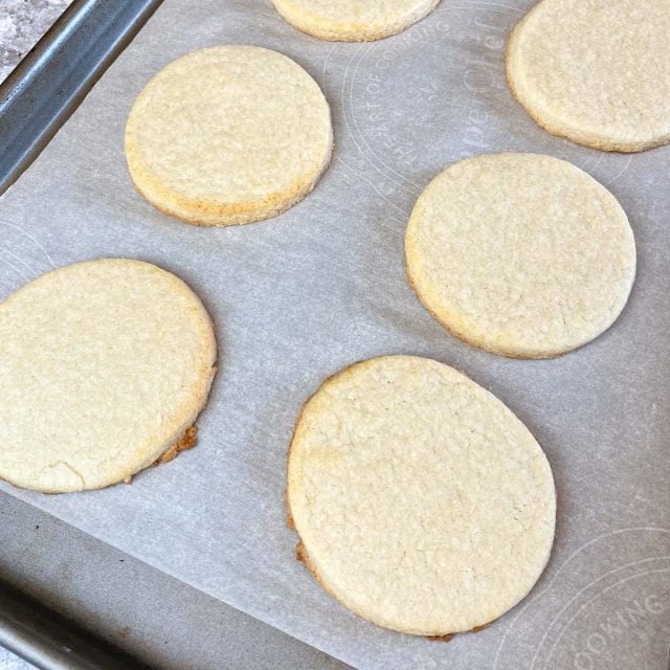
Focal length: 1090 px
**Measured side to side, is the baked sugar cookie at (419, 496) larger than 53 mm? Reply YES or NO.**
YES

**Can you tell how far the baked sugar cookie at (419, 496) is from the camera? [millimetres]**
282 mm

